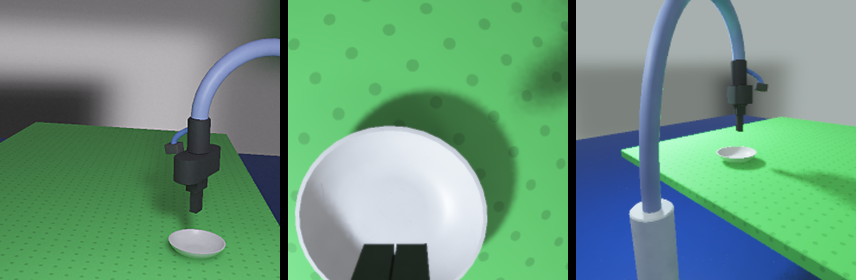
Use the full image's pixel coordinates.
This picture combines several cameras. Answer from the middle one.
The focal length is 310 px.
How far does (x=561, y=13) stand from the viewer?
23.4cm

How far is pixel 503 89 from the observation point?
0.236 meters

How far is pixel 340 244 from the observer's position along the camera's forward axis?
0.225 metres

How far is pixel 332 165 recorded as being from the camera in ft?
0.687

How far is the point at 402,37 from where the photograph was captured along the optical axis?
22.3cm

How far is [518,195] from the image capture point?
24.6cm

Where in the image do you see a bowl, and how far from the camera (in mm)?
[390,203], 231 mm

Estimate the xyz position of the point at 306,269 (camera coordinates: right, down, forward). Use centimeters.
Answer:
(-10.3, 10.8, 23.3)

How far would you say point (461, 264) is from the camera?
0.720ft

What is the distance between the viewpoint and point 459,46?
0.750 ft
